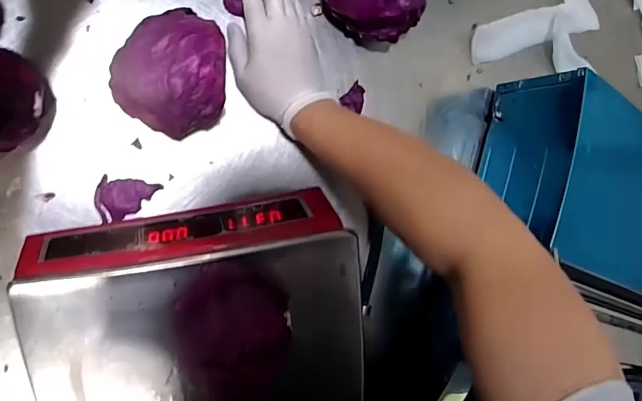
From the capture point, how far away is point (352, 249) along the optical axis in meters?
0.403

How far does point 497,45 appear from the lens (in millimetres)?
533

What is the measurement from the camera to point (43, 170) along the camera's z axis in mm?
413

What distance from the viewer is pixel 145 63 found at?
1.140 feet

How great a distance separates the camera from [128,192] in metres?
0.435

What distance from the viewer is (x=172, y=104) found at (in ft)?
1.186

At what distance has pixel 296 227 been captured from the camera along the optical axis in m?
0.413

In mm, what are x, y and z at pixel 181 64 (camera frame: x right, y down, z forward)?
(-106, -107, 350)

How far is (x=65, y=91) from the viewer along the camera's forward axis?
416mm

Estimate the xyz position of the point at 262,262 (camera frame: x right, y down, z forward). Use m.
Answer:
(-0.045, 0.048, 0.373)

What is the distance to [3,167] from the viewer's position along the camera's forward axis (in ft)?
1.308

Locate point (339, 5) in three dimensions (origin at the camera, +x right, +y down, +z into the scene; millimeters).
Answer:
(27, -188, 444)
